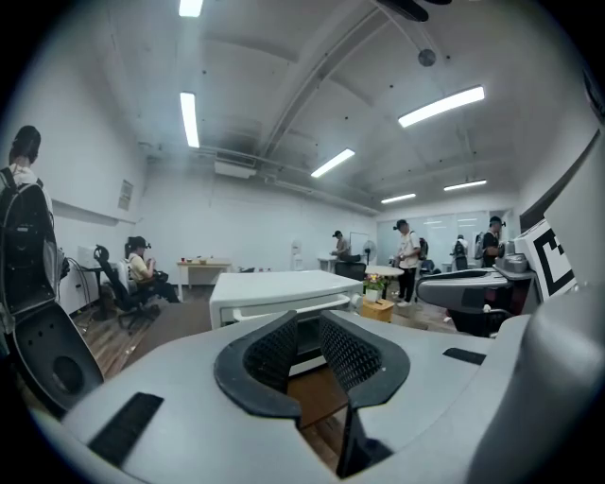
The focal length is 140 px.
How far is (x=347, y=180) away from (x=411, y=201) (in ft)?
8.965

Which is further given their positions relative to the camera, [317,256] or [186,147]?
[317,256]

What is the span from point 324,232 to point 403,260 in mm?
2691

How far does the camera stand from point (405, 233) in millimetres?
2420

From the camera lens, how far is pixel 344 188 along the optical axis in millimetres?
4768

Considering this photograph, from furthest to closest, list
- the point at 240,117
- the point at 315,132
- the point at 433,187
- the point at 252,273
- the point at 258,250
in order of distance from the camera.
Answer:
1. the point at 433,187
2. the point at 258,250
3. the point at 315,132
4. the point at 240,117
5. the point at 252,273

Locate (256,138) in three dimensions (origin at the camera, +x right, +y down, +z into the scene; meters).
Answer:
(-1.111, -2.284, 2.688)

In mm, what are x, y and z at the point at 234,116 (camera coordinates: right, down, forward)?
(-1334, -2319, 1996)

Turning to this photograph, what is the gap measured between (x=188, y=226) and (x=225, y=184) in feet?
4.495

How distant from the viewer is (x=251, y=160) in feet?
9.380

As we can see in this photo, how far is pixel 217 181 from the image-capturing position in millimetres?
3133

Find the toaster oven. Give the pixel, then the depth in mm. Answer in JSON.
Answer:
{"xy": [283, 289], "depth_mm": 329}

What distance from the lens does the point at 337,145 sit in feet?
10.076

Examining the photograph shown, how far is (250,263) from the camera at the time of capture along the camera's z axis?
3526 mm

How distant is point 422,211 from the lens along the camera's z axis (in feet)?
14.493

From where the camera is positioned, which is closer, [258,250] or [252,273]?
[252,273]

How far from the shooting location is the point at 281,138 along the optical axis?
259.5 centimetres

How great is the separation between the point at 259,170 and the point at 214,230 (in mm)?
1810
